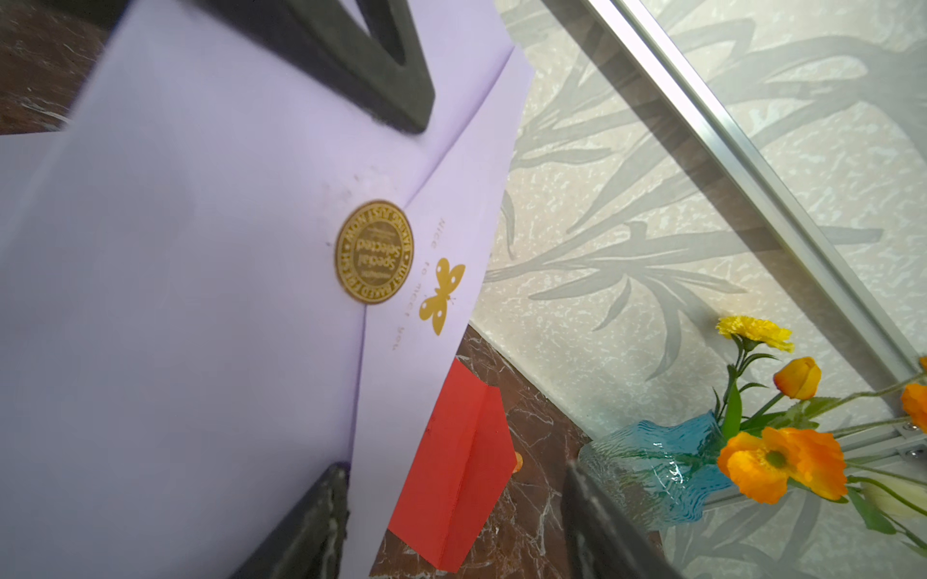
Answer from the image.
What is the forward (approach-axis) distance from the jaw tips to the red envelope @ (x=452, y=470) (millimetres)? Around 178 mm forward.
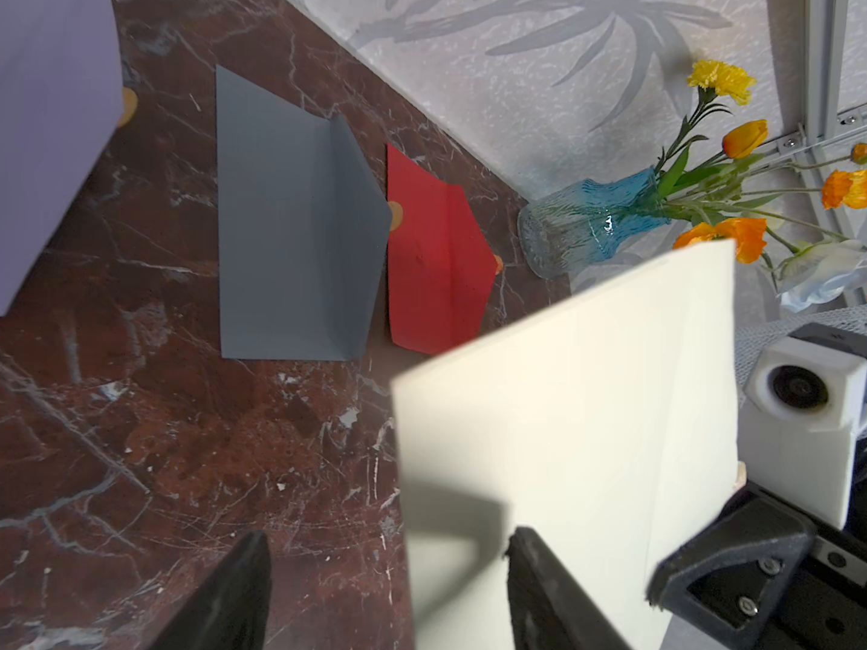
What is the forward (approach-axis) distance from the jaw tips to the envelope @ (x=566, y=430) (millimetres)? Around 20 mm forward.
